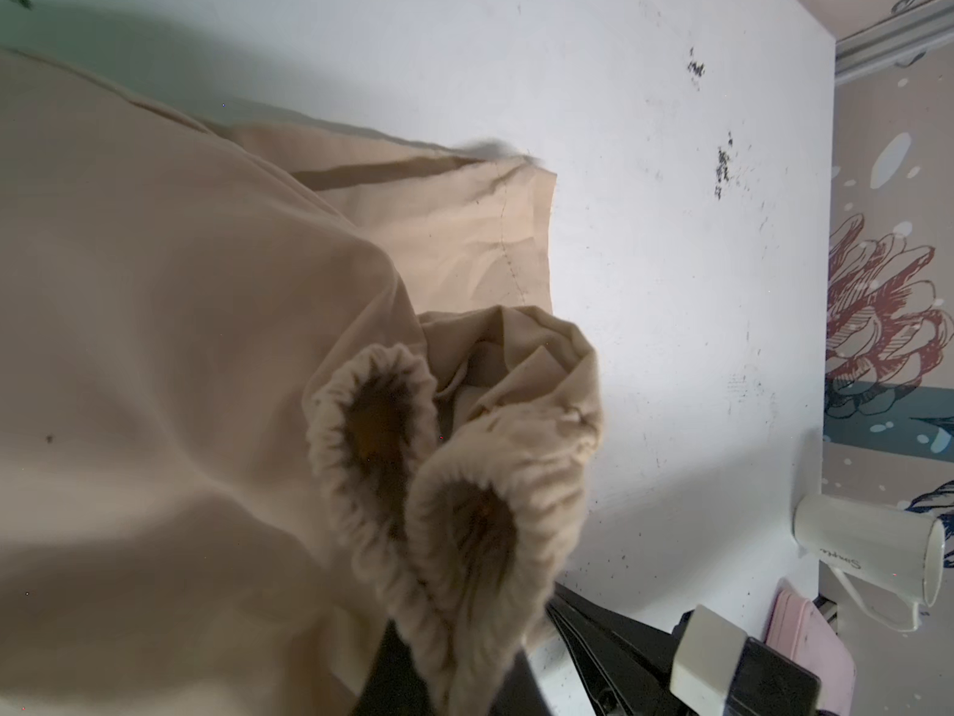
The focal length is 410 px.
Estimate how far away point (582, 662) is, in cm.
26.5
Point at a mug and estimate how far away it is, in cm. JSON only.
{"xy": [877, 543], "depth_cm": 43.8}
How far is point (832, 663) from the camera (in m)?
0.500
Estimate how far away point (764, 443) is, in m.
0.465
